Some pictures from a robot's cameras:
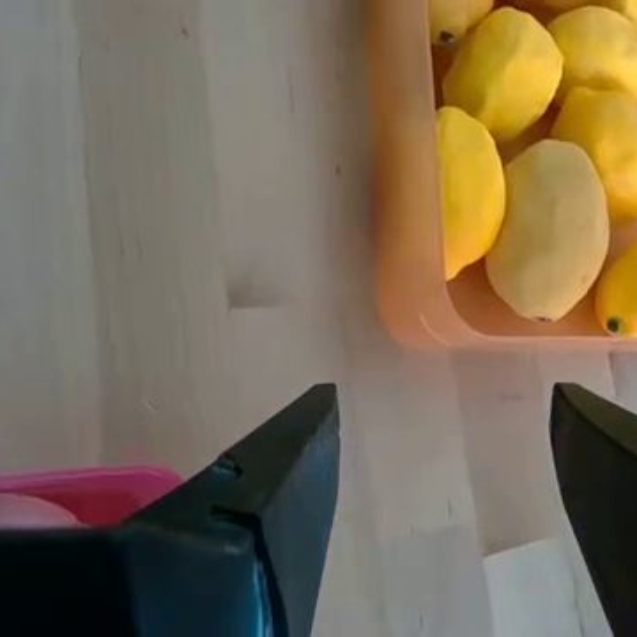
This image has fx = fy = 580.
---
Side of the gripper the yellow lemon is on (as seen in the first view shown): right
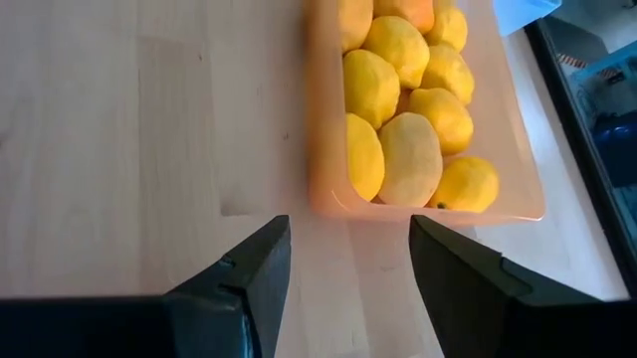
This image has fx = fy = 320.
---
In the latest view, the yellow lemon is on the right.
